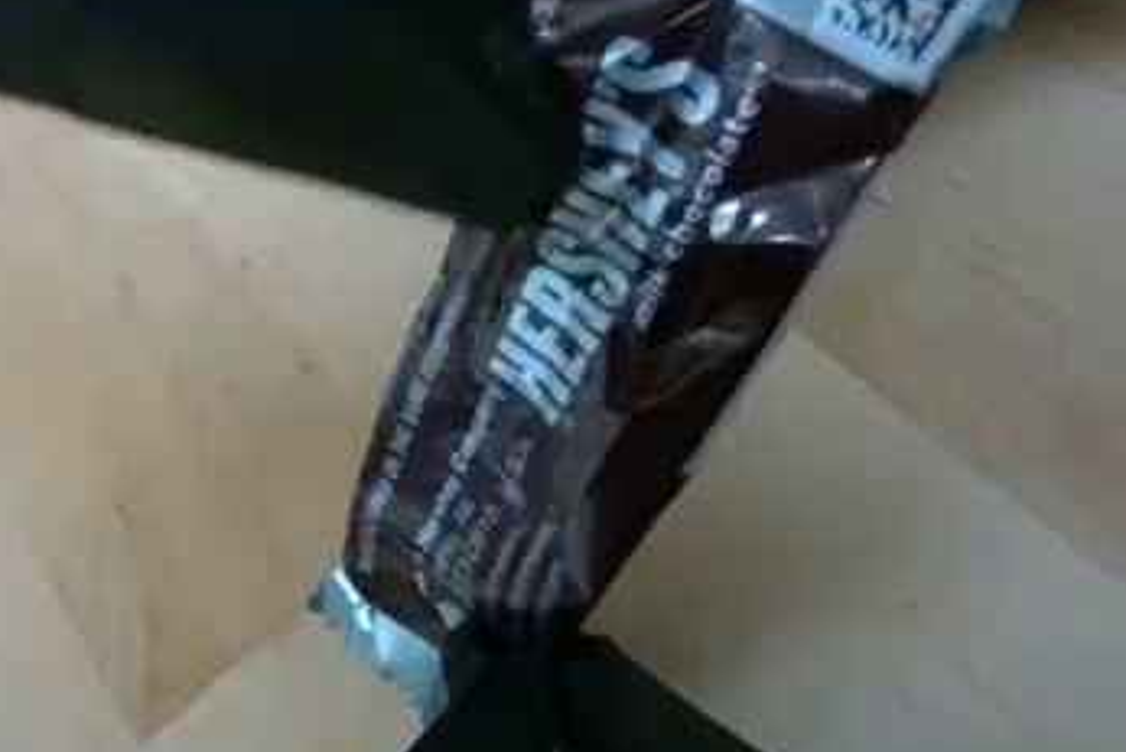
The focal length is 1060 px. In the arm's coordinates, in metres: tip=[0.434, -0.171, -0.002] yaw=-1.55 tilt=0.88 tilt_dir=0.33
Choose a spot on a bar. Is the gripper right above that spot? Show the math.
Bar: at (613, 294)
Going straight down, the gripper lands at: (555, 685)
Offset right in the image ≈ 0.015 m
Offset up in the image ≈ 0.022 m
Image right, in the arm's axes = (cos(yaw), sin(yaw)) = (cos(-1.55), sin(-1.55)) = (0.021, -1.000)
Image up, in the arm's axes = (-sin(yaw), cos(yaw)) = (1.000, 0.021)
Move = offset right · image right + offset up · image up = 0.015 · (0.021, -1.000) + 0.022 · (1.000, 0.021) = (0.022, -0.015) m
Goal = tip + move = (0.434, -0.171) + (0.022, -0.015) = (0.456, -0.186) m
Distance to move = √(0.022² + (-0.015)²) = 0.027 m
Lined up (within 0.02 m)? 0.027 ≥ 0.02, so no
